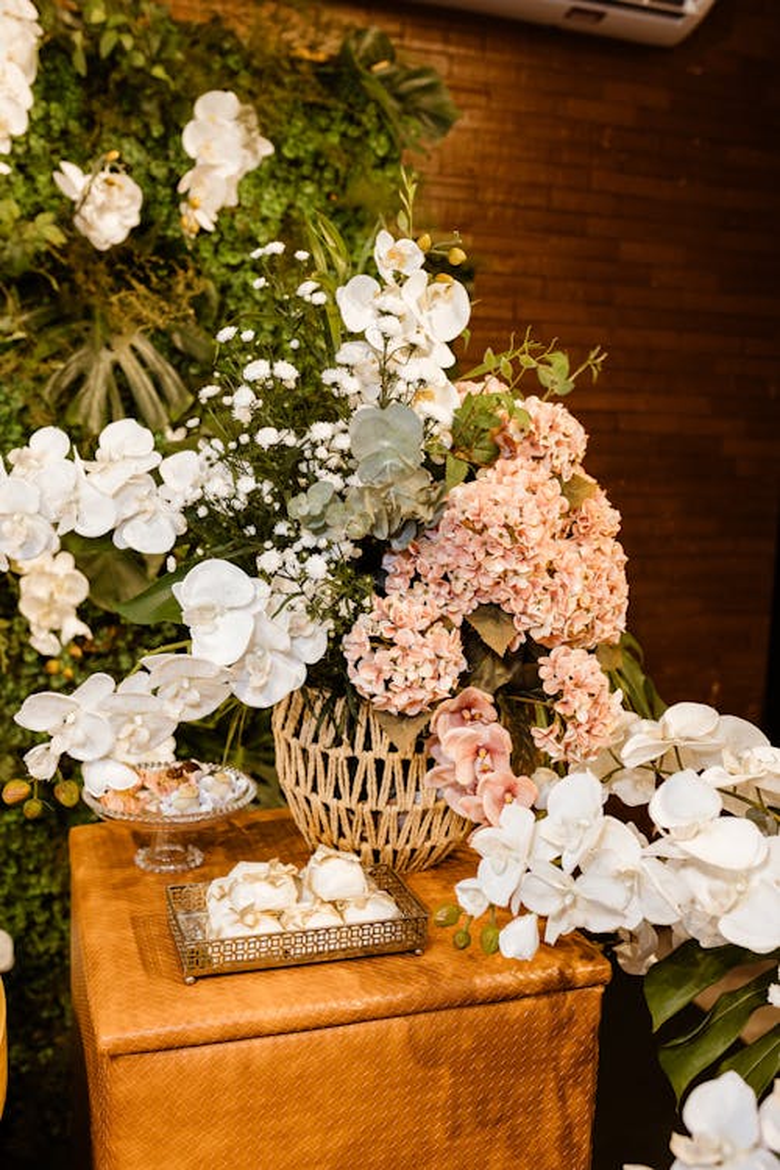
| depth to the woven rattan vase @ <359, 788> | 1.7 m |
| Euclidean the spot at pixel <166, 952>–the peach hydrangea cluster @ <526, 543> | 0.5 m |
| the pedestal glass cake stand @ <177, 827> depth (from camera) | 1.8 m |
